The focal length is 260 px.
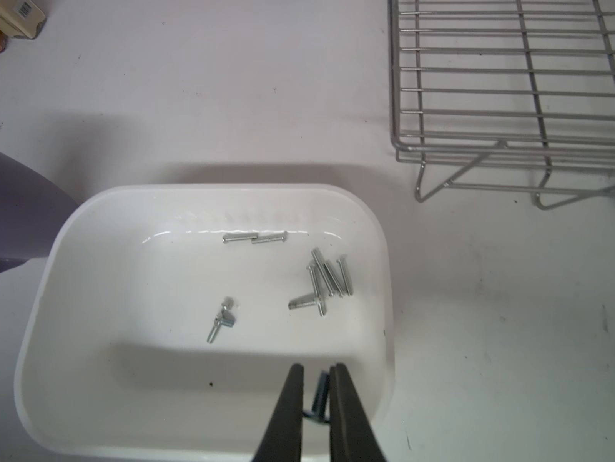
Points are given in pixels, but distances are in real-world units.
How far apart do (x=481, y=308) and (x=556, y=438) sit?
9.8cm

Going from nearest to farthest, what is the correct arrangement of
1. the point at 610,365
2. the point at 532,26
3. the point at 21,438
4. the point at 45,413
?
1. the point at 45,413
2. the point at 610,365
3. the point at 21,438
4. the point at 532,26

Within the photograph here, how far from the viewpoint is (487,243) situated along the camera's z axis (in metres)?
0.237

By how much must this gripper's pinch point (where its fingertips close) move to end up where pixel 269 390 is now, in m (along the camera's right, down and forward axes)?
(-0.035, 0.074, 0.121)

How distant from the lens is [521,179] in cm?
25.1

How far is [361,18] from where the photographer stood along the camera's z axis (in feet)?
1.066

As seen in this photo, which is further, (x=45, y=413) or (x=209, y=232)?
(x=209, y=232)

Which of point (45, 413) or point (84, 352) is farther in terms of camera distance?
point (84, 352)

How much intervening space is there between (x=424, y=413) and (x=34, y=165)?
1.497 ft

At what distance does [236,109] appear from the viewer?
299 millimetres

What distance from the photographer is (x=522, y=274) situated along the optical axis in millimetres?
227

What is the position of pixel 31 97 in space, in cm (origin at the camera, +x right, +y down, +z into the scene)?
(-33.7, -15.1, 32.5)

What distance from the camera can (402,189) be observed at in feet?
0.845

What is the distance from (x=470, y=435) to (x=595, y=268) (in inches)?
6.99

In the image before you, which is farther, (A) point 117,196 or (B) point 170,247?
(B) point 170,247

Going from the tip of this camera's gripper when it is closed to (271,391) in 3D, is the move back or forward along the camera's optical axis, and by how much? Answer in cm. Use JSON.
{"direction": "forward", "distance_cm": 12.1}

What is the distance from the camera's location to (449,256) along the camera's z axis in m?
0.236

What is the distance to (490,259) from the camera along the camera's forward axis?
0.233 metres

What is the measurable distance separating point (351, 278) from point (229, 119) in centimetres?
21.3

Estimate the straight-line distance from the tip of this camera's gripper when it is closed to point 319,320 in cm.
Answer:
13.4

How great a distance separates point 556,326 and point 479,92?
0.230 metres

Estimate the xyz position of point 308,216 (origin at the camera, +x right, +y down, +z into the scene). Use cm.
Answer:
(0.2, -1.2, 23.5)

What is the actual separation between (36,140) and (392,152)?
1.326ft

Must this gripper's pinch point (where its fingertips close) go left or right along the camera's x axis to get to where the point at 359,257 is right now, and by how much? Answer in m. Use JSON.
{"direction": "right", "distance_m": 0.045}

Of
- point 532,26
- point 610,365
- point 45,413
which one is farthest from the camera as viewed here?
point 532,26

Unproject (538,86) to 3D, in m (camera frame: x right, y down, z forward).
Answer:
(0.256, -0.149, 0.276)

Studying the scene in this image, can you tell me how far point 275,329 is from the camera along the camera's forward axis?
0.228 m
